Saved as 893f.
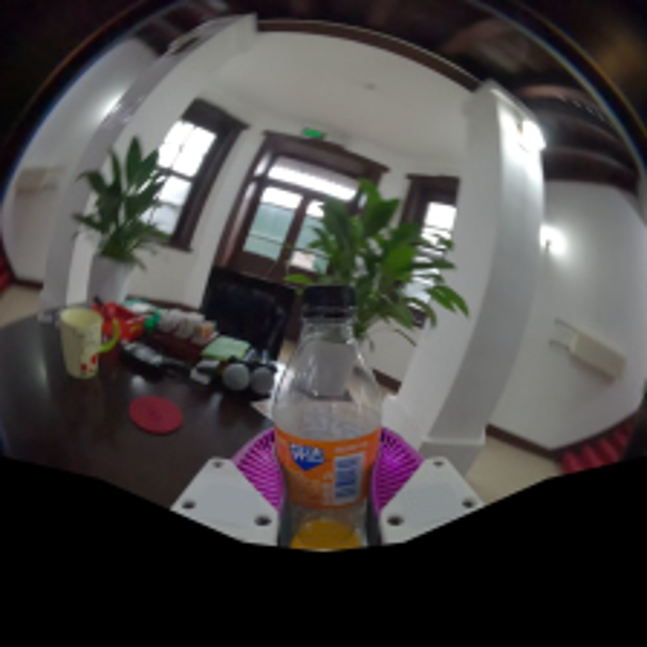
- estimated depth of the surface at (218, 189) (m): 3.01
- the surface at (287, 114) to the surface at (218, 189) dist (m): 1.54
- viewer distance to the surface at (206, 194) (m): 2.94
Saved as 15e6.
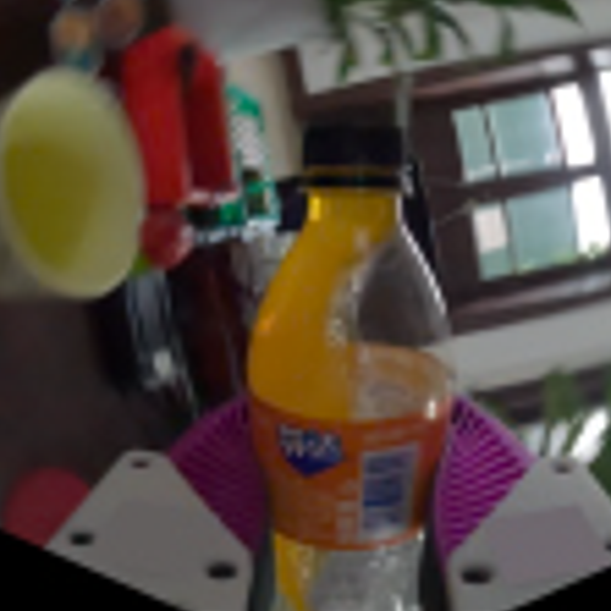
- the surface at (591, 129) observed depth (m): 2.96
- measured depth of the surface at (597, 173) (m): 3.03
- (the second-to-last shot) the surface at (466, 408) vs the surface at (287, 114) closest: surface at (466, 408)
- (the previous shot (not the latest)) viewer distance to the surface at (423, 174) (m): 3.08
